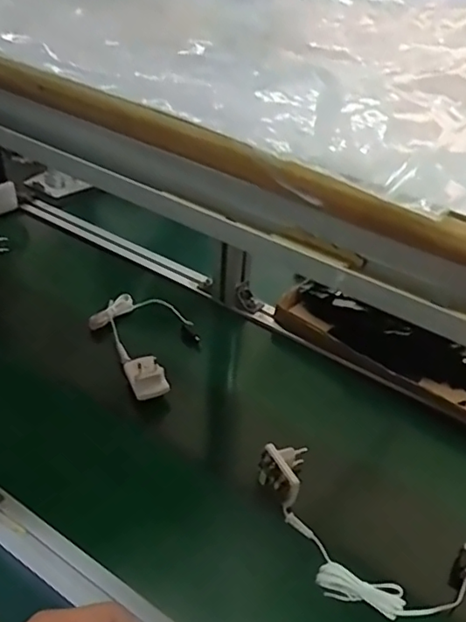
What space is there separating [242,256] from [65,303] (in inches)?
16.35

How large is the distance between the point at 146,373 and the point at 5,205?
0.551m

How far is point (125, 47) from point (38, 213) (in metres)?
0.586

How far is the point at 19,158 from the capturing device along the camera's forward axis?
1.183 metres

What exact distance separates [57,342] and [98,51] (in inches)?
24.21

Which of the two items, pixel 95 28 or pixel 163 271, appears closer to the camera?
pixel 95 28

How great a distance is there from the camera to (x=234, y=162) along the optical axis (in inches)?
9.23

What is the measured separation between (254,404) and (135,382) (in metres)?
0.331

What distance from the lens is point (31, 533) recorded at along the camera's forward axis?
1.766 ft

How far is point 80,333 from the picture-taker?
109.9 cm

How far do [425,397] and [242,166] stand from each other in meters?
0.554

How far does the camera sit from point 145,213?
1195mm

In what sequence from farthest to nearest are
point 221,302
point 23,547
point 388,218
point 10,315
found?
1. point 10,315
2. point 221,302
3. point 23,547
4. point 388,218

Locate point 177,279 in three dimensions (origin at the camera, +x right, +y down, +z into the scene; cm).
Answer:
(-8.5, -4.4, 93.5)

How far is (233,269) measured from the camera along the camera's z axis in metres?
0.840

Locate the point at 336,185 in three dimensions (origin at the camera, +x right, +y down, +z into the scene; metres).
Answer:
(0.035, -0.041, 0.205)

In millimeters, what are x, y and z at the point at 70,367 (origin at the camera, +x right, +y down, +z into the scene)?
(-303, 110, 1114)

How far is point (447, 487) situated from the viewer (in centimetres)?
102.2

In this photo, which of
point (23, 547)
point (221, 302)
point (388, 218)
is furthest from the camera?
point (221, 302)

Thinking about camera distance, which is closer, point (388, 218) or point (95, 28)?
point (388, 218)

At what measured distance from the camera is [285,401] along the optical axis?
947 millimetres

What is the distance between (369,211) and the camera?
201 millimetres
